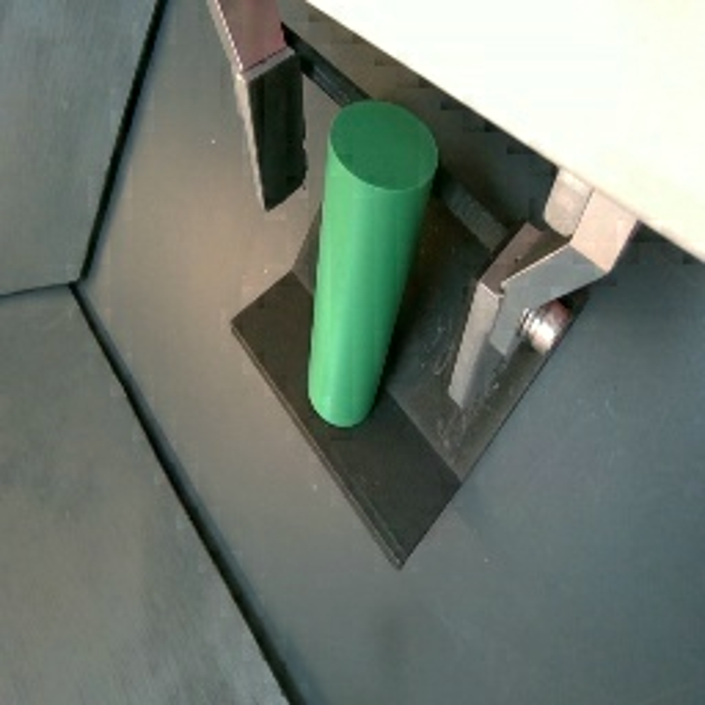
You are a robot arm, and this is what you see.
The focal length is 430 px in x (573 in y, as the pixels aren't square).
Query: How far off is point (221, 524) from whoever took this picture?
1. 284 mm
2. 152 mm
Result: 1
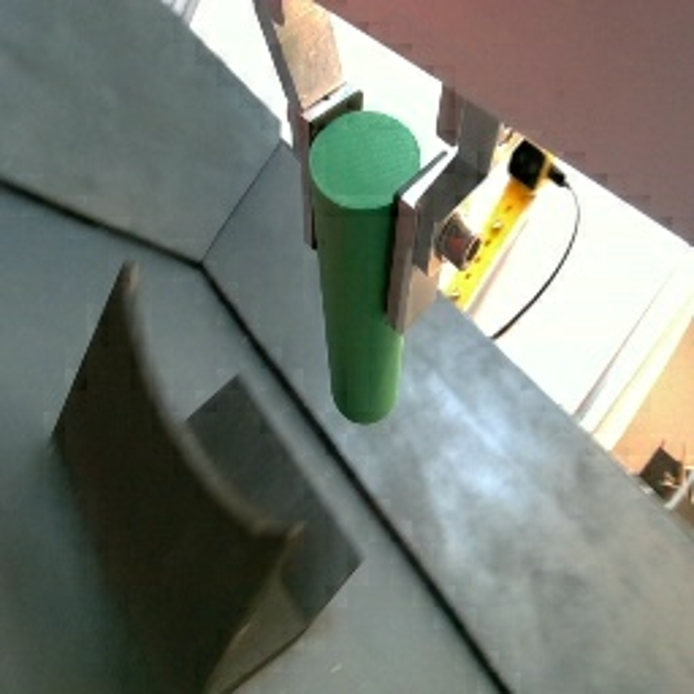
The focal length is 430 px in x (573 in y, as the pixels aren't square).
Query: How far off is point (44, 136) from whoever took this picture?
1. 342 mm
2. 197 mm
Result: 1
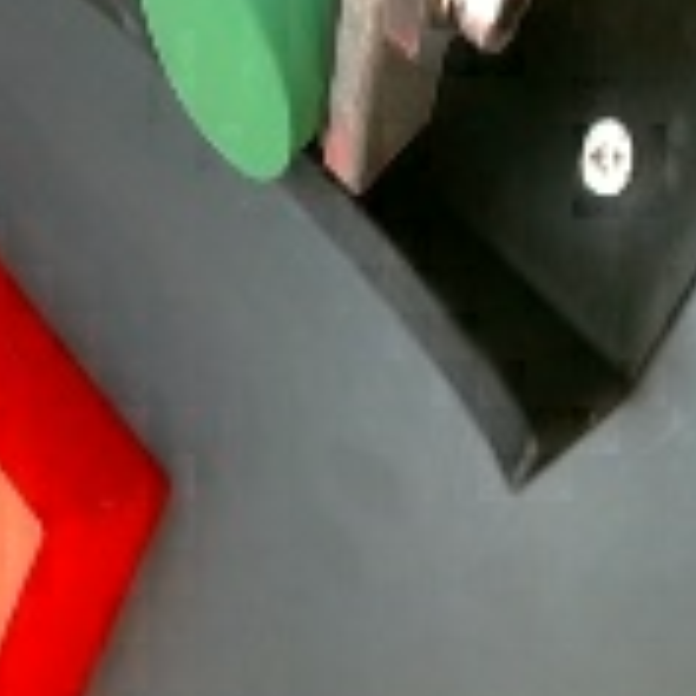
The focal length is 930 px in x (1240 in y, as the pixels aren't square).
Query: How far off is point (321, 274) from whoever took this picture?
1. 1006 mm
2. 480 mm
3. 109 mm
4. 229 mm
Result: 4
